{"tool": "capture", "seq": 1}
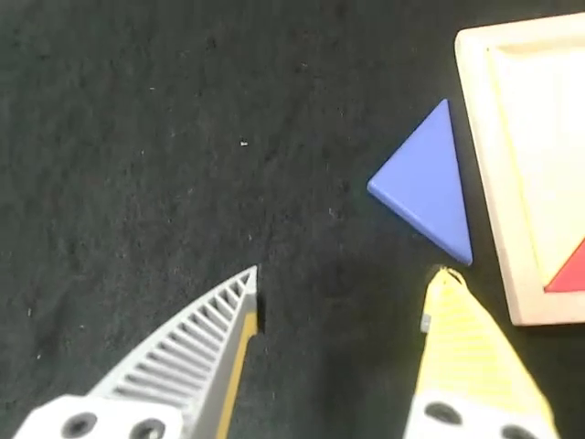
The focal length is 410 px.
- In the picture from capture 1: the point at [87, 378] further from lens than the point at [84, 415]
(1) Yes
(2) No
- (1)
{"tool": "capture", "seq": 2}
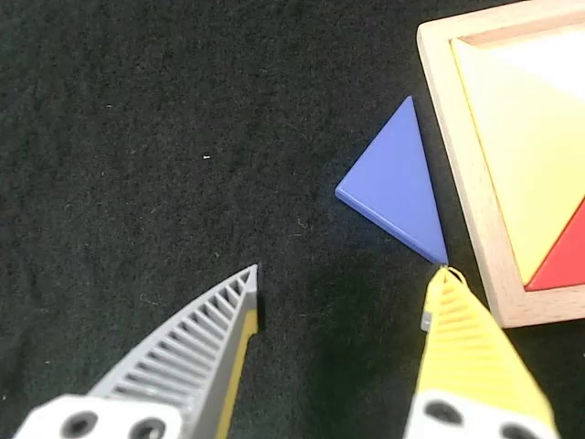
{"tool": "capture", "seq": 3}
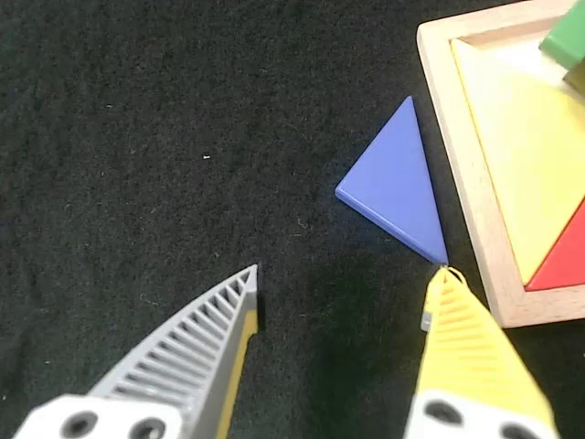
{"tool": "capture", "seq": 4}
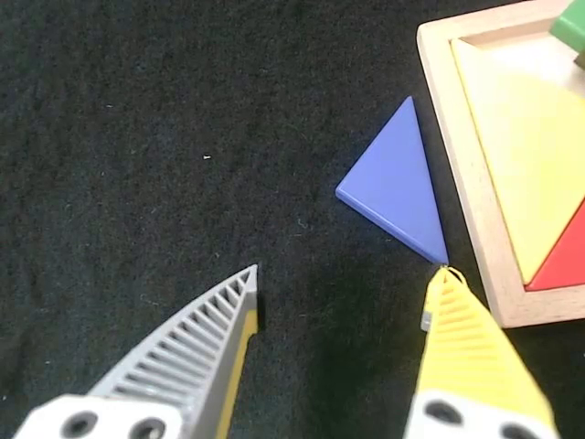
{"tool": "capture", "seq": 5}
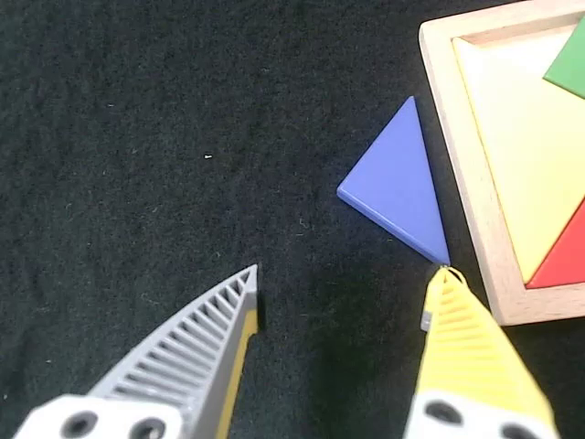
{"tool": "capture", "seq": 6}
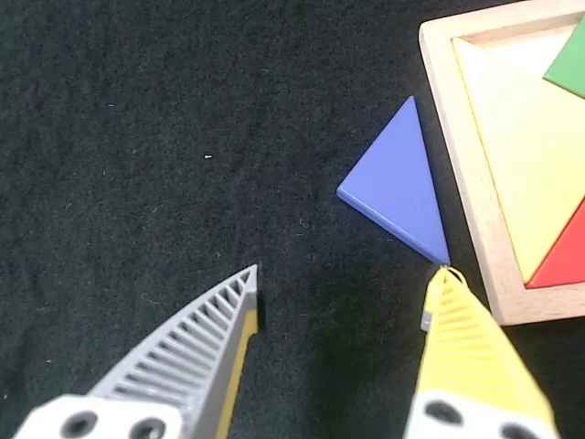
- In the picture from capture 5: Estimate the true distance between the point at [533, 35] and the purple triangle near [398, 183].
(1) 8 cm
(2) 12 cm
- (1)
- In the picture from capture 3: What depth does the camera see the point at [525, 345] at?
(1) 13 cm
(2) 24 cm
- (1)
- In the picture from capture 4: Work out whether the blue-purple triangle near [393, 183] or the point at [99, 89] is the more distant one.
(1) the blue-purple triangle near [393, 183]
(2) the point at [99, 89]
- (2)
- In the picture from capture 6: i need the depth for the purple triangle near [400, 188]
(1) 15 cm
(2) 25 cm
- (1)
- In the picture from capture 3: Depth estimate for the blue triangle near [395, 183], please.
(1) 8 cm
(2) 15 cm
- (2)
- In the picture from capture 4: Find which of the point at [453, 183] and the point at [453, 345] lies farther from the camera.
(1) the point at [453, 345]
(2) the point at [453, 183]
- (2)
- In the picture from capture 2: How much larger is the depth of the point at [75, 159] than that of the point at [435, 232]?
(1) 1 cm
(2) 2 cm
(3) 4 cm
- (3)
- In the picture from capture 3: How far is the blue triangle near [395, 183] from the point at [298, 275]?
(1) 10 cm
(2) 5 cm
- (2)
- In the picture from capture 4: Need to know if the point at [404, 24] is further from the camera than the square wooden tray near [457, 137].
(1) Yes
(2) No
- (1)
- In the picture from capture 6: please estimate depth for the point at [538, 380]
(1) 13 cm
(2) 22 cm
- (1)
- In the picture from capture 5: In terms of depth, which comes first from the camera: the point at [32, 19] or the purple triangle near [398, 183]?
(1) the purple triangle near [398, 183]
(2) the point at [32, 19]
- (1)
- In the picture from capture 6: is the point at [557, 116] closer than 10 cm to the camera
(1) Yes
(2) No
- (2)
